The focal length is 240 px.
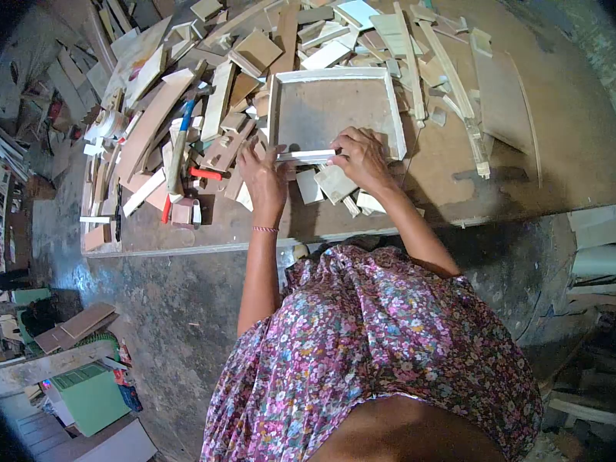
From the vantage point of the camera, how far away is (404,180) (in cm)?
43.3

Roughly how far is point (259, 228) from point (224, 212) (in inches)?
7.06

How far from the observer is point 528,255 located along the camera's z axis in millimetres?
1179

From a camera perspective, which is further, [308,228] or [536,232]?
[536,232]

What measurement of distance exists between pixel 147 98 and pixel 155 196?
0.39 meters

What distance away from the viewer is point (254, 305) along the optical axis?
36.2cm

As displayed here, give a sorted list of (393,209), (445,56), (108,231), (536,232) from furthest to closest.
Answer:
1. (536,232)
2. (108,231)
3. (445,56)
4. (393,209)

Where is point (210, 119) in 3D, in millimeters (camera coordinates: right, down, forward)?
(-232, -262, 480)

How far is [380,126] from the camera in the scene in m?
0.39

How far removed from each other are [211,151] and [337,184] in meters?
0.29

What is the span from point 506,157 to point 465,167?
0.15 metres

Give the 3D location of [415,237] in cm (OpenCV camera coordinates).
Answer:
(16.3, 1.0, 33.1)

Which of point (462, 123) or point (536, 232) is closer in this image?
point (462, 123)

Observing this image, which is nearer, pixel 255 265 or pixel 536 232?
pixel 255 265

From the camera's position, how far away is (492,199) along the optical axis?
1.350 ft

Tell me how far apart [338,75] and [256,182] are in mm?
289

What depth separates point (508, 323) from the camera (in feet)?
3.67

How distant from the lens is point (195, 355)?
5.158 feet

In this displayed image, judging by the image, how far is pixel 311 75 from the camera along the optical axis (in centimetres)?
40.7

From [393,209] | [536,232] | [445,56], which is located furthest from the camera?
[536,232]

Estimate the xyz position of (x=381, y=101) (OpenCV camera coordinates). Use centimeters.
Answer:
(14.3, -25.5, 39.9)

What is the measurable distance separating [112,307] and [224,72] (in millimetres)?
2754

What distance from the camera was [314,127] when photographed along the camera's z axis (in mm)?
406
